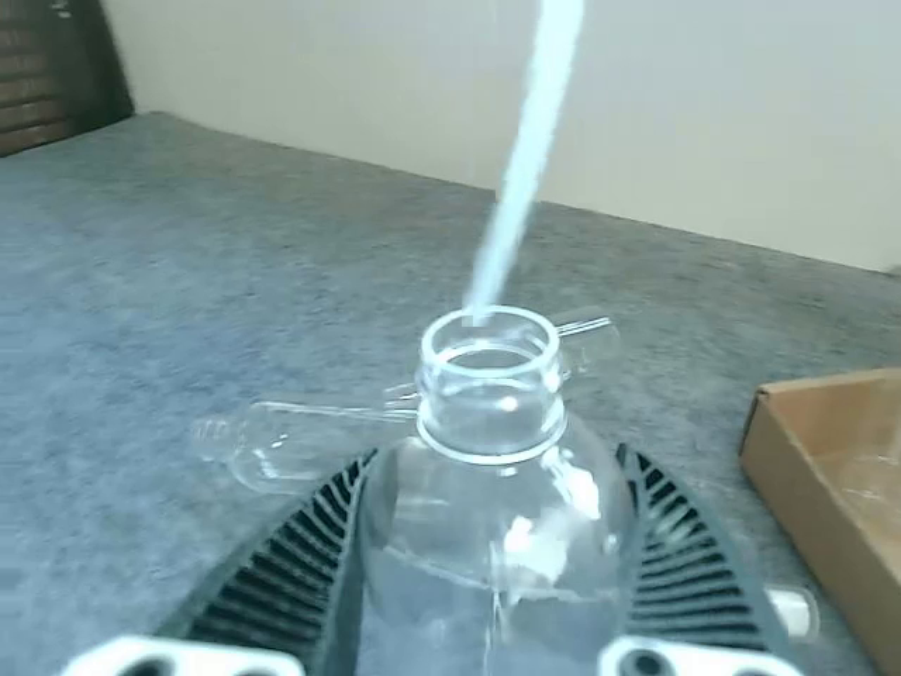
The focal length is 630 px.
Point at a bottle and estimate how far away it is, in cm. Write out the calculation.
Pixel: (496, 521)
Edge pixels: (363, 491), (628, 491)
Size in pixels = 628 - 363 = 265 px
Physical size ≈ 4.6 cm
Depth = focal length · physical size / size in pixels = 630 · 4.6 / 265 = 10.9 cm
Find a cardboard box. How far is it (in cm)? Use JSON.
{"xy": [842, 541], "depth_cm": 21.2}
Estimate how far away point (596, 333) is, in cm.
36.1
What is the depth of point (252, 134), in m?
0.644
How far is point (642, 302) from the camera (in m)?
0.386
